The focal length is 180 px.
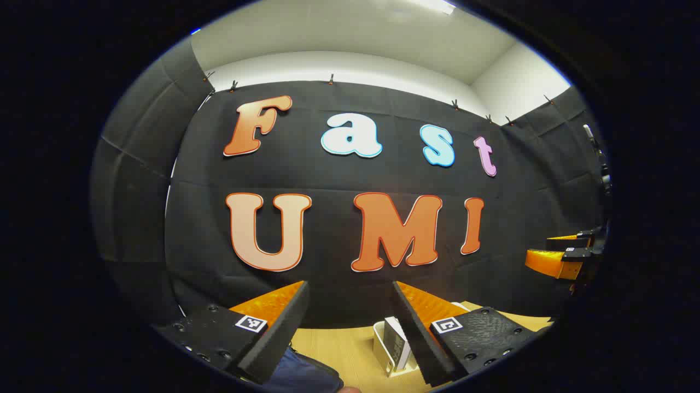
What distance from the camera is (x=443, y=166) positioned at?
52.3 cm

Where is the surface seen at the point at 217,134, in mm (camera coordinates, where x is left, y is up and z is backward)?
(450, 263, -431)

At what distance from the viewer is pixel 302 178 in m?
0.459

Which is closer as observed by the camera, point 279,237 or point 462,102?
point 279,237

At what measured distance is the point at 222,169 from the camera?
0.430 m

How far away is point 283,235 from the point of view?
0.434m

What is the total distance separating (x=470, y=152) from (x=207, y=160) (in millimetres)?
953

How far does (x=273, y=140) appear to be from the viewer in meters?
0.454

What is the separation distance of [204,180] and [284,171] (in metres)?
0.287

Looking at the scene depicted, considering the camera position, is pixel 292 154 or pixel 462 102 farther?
pixel 462 102

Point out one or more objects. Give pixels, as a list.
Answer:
- white bookshelf [383,349]
- dark blue schoolbag [301,374]

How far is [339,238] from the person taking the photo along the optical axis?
460 mm

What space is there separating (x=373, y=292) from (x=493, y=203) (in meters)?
0.601

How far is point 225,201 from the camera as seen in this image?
1.392ft

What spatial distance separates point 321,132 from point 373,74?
42.1cm

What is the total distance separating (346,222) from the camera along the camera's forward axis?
1.525 feet

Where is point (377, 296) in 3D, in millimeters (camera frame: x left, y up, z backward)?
(-85, -331, -456)
